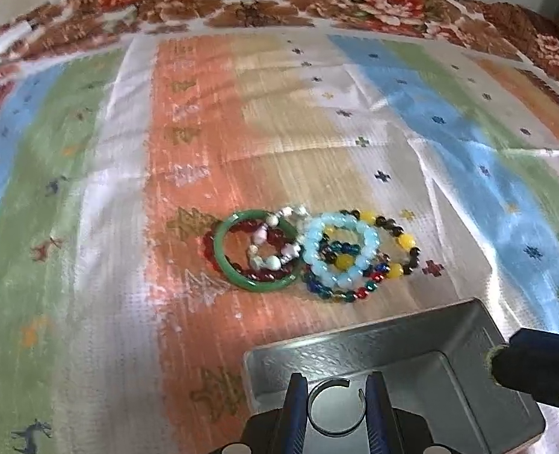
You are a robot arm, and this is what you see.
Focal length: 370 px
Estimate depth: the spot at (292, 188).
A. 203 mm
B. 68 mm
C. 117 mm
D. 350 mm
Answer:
D
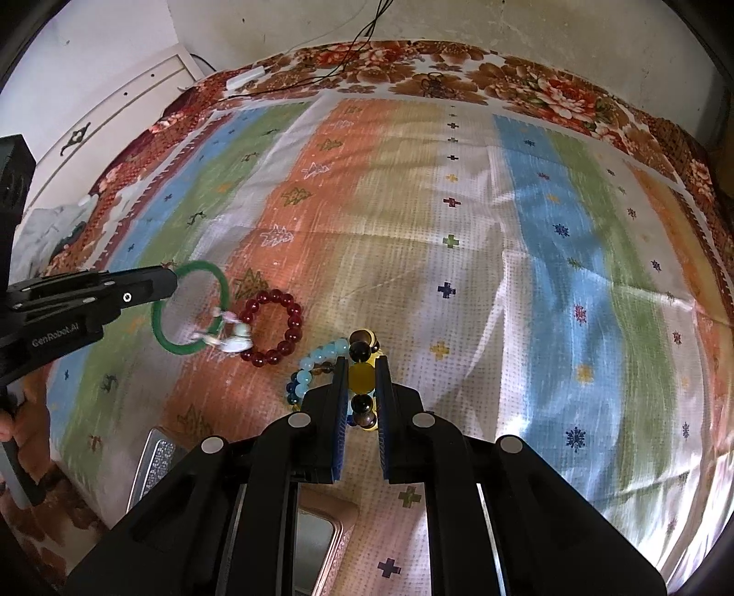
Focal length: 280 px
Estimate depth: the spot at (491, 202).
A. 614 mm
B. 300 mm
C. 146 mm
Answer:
B
